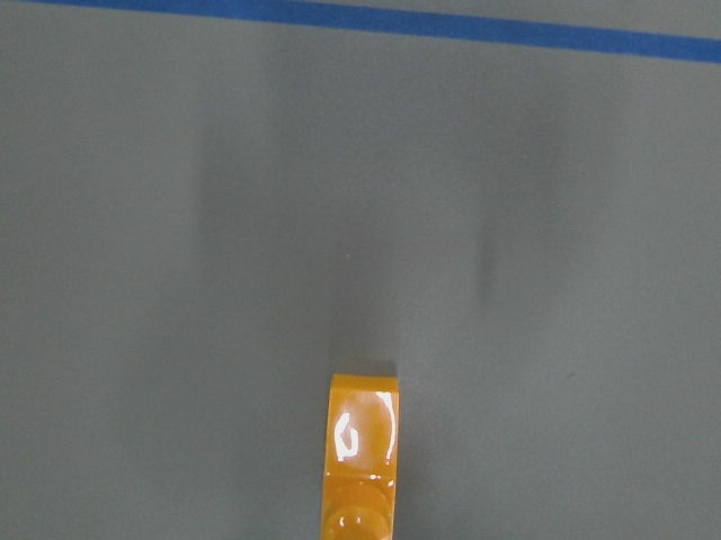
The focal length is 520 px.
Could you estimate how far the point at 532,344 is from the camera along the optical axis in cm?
24.8

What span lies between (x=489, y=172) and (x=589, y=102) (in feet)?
0.175

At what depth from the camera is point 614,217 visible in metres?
0.239

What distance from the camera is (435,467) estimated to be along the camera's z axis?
0.257 metres

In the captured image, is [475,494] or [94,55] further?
[475,494]

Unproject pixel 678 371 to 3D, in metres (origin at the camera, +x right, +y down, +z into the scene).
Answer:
(0.152, 0.050, 0.248)

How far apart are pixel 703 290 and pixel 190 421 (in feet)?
0.828

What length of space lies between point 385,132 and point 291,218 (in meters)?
0.059

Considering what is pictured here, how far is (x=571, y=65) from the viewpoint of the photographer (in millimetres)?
230

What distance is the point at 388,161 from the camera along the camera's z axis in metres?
0.237

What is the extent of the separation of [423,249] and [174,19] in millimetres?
151

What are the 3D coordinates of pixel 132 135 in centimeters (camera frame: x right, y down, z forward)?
(-10.4, -6.1, 23.7)

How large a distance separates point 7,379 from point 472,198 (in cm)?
24.1

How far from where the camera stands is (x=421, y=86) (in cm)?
23.2

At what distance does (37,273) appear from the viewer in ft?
0.809

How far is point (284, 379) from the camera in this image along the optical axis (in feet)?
0.827

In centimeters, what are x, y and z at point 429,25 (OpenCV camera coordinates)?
(3.0, -10.7, 22.9)

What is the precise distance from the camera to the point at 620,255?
0.241m

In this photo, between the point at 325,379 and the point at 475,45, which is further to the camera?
the point at 325,379

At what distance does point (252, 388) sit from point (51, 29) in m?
0.187
